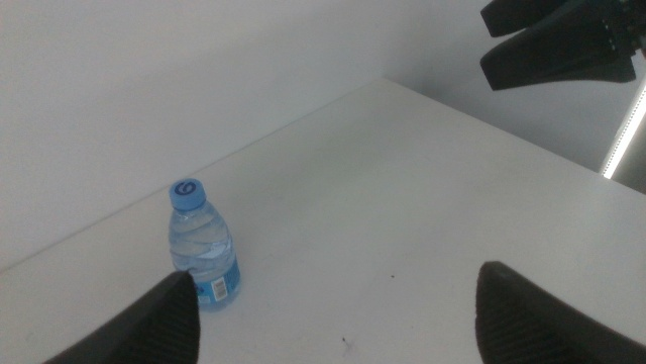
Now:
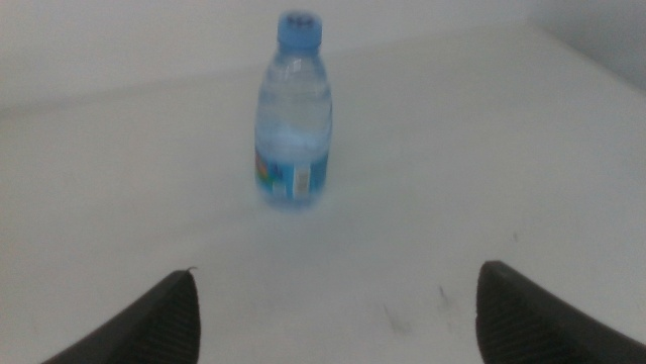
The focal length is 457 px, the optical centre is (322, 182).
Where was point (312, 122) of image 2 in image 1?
[214, 248]
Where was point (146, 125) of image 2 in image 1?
[84, 264]
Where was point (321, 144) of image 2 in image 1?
[227, 258]
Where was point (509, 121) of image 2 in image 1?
[382, 171]
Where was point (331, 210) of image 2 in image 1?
[253, 297]
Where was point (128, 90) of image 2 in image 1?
[60, 236]
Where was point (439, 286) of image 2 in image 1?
[344, 336]
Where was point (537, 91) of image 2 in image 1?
[401, 135]
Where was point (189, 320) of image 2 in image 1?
on the gripper
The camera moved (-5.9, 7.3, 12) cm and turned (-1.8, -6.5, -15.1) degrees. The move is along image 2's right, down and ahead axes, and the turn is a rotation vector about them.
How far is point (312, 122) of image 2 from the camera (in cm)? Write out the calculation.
In image 1: (214, 248)
Lens distortion: small
Corrected for the turn = (214, 248) rotated by (1.8, 6.5, 15.1) degrees = (256, 209)
Disparity in y = 209 - 122 = 87 px
Pixels from centre = 209 - 182 = 27 px
Depth = (focal length × move down - pixels from centre × move ahead) / disparity = (457 × 7.3 - 27 × 12) / 87 = (3336.1 - 324) / 87 = 3012.1 / 87 = 34.6 cm
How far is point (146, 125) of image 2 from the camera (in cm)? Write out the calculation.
In image 1: (84, 264)
Lens distortion: small
Corrected for the turn = (84, 264) rotated by (1.8, 6.5, 15.1) degrees = (136, 191)
Disparity in y = 191 - 125 = 66 px
Pixels from centre = 191 - 182 = 9 px
Depth = (focal length × move down - pixels from centre × move ahead) / disparity = (457 × 7.3 - 9 × 12) / 66 = (3336.1 - 108) / 66 = 3228.1 / 66 = 48.9 cm
